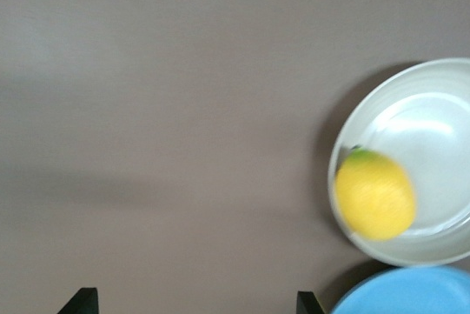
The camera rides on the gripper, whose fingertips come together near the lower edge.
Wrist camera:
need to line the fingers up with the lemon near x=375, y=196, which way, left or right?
right
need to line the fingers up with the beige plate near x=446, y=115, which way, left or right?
right
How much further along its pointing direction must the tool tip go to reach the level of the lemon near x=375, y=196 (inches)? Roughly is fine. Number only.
5
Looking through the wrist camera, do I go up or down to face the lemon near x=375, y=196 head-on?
up
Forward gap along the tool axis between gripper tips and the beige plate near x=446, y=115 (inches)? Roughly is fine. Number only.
6
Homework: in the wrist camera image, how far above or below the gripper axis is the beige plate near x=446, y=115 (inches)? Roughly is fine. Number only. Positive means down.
-4
